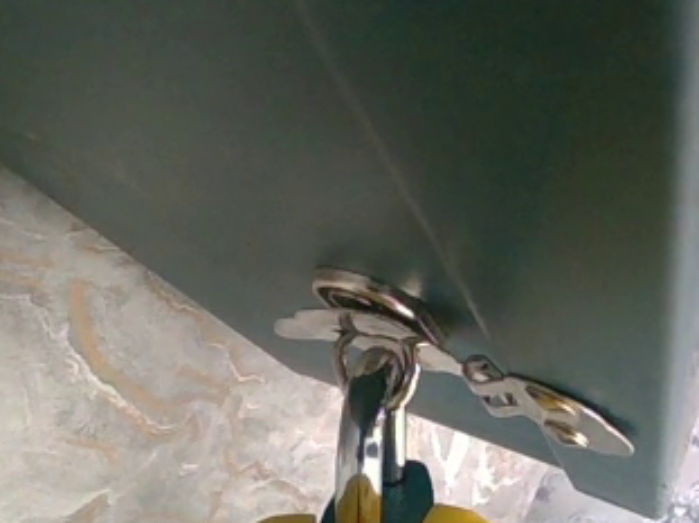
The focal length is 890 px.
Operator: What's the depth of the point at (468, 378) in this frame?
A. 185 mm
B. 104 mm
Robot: B. 104 mm
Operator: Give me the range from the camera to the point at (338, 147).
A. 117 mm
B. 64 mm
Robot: B. 64 mm
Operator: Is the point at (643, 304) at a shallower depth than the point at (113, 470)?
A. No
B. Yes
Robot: B. Yes
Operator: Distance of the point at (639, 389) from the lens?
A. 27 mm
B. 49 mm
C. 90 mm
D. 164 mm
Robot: C. 90 mm
